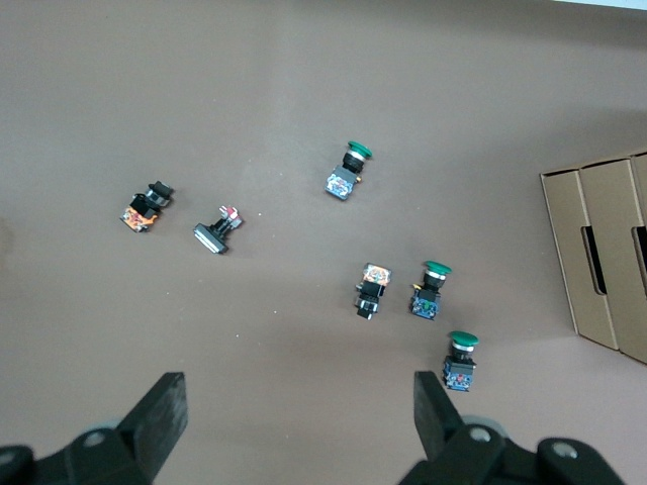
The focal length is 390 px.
(1) Is the brown cardboard box nearer to the point the photo was taken from than the surface at x=254, y=159?
Solution: yes
(2) Point to a small orange-and-black contact block.
Solution: x=371, y=288
